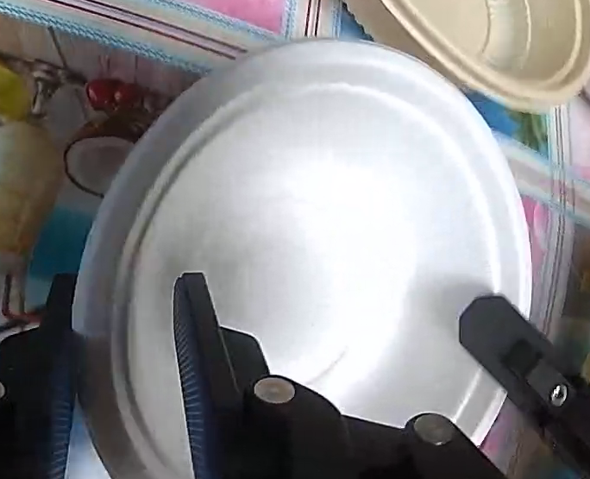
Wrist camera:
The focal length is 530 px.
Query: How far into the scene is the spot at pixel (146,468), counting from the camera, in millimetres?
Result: Close to 104 millimetres.
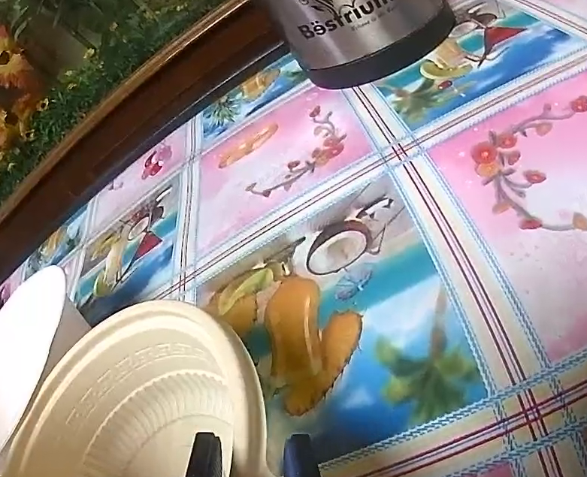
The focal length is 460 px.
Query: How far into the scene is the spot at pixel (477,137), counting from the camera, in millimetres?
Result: Close to 210 millimetres.
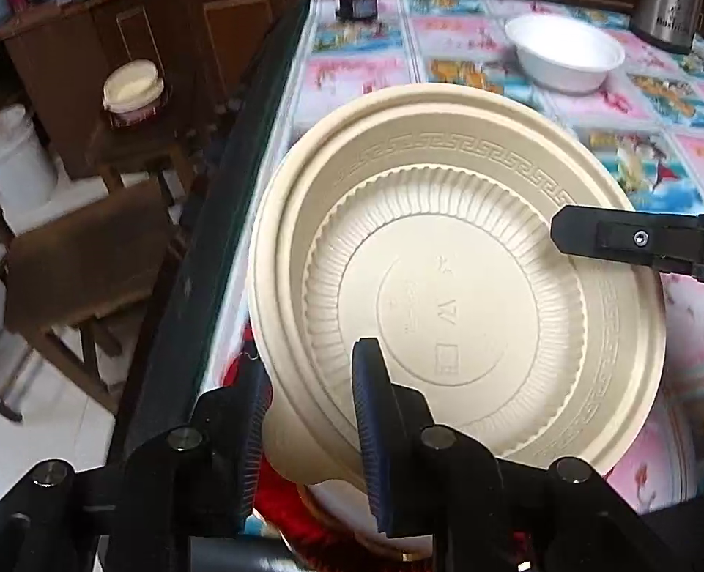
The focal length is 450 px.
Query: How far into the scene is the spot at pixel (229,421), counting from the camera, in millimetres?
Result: Close to 89 millimetres.
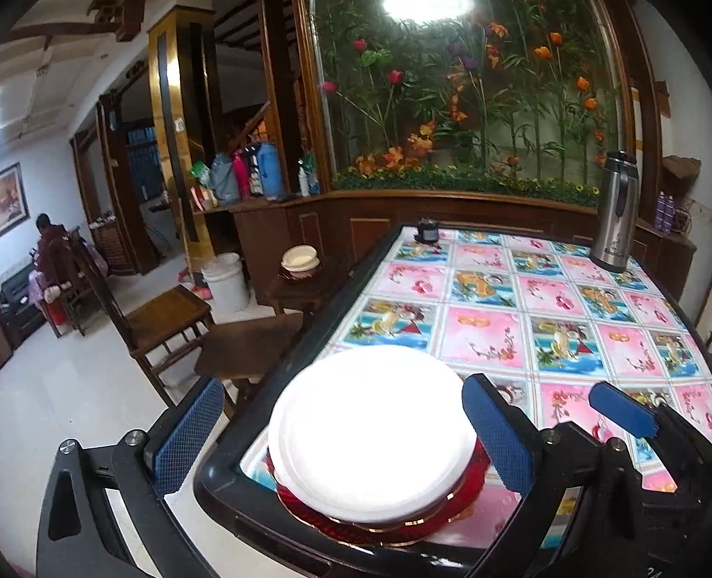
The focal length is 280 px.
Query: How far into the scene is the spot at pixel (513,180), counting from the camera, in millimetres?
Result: Close to 1258 millimetres.
